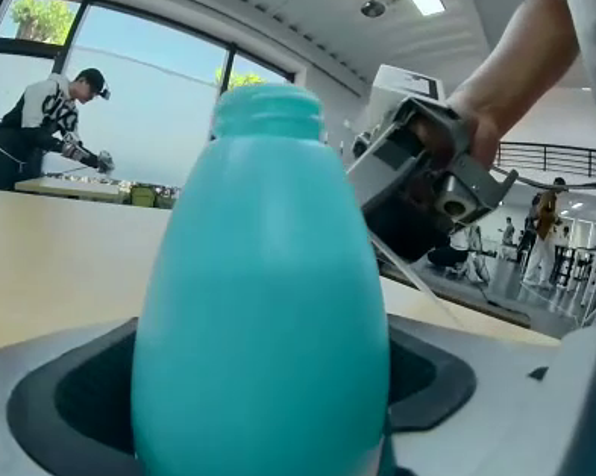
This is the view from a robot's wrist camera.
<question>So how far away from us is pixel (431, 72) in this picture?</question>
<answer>roughly 2.434 m</answer>
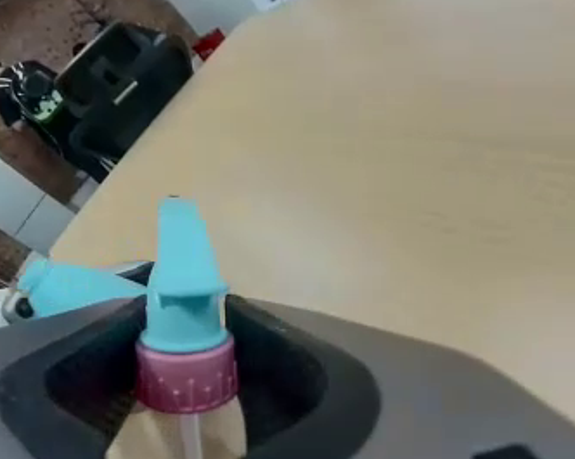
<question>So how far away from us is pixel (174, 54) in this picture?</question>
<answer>roughly 0.650 m</answer>
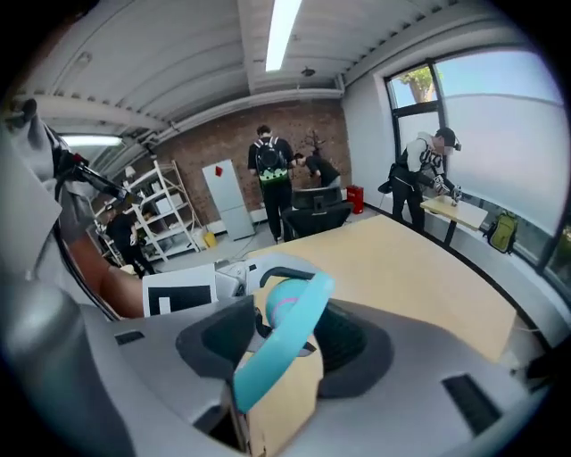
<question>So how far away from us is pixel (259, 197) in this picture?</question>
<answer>roughly 3.016 m</answer>
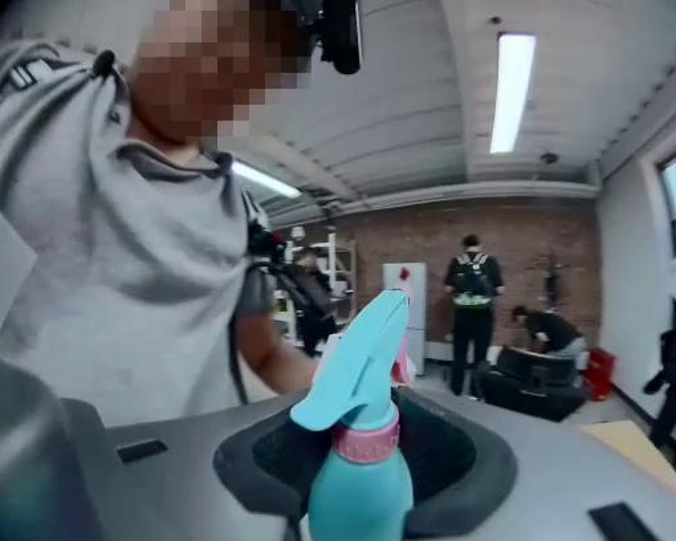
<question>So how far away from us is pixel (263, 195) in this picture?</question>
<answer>roughly 3.422 m</answer>
